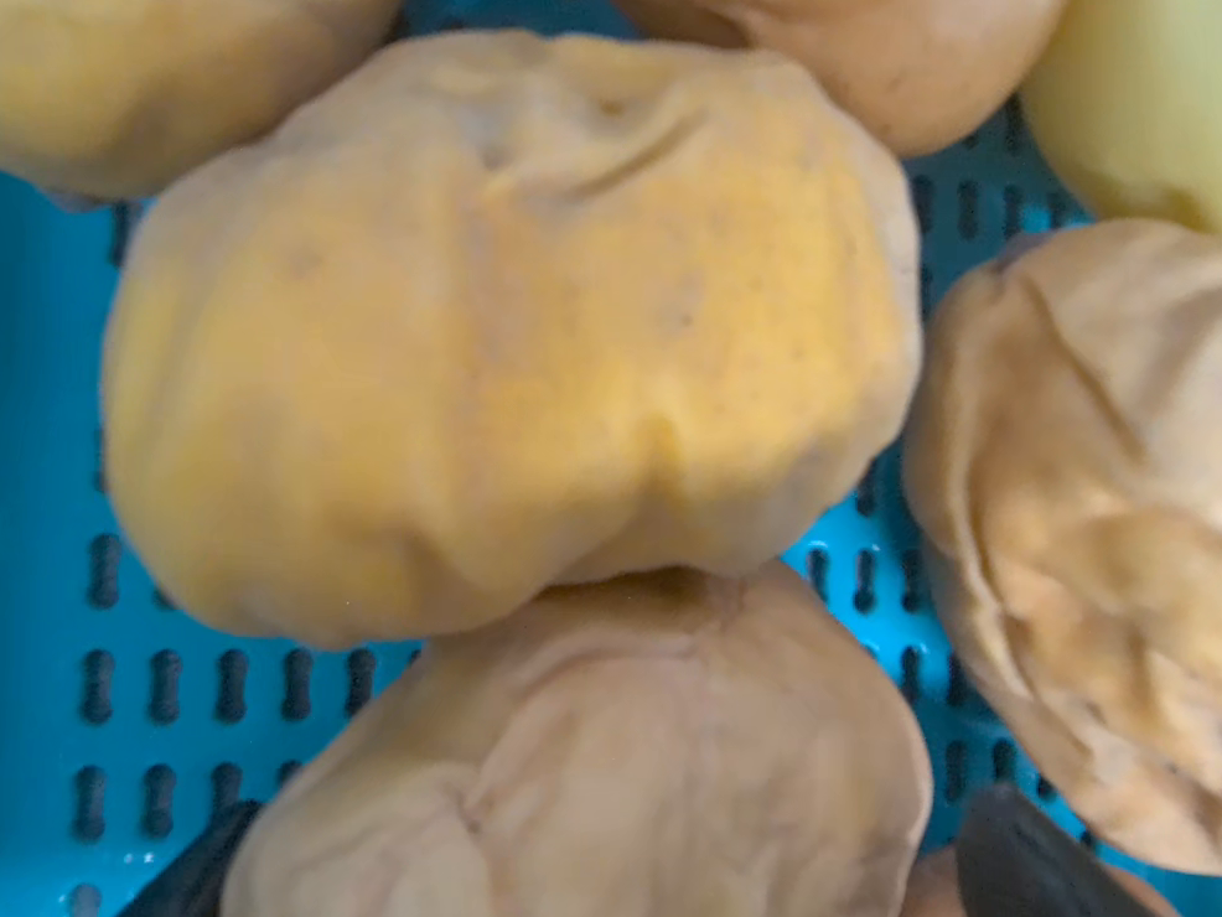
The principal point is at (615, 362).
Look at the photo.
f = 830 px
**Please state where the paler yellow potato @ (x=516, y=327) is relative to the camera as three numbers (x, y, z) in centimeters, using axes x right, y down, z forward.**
(-0.7, -0.4, 6.5)

